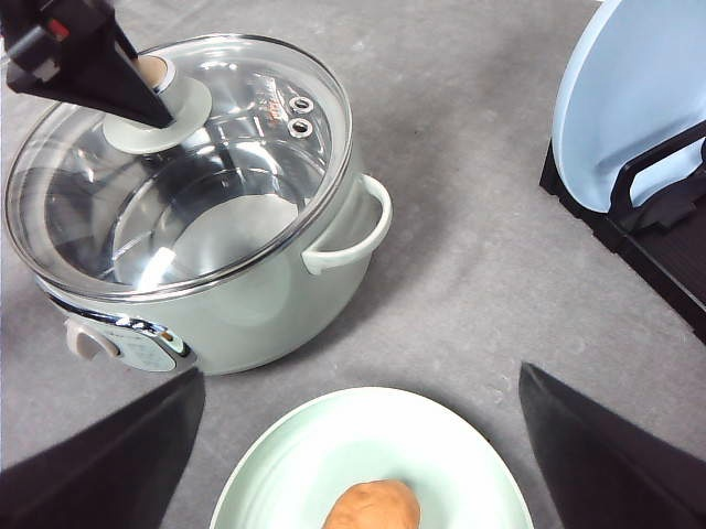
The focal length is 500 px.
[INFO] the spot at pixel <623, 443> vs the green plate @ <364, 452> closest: The spot at pixel <623, 443>.
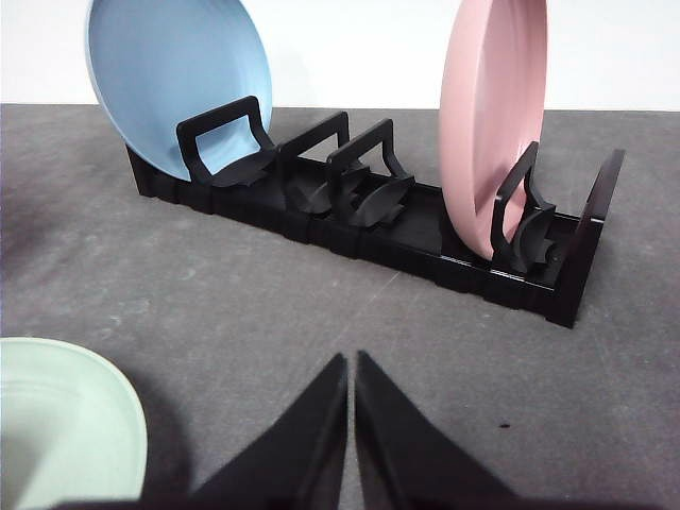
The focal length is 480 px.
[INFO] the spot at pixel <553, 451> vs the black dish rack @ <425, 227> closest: The spot at pixel <553, 451>.
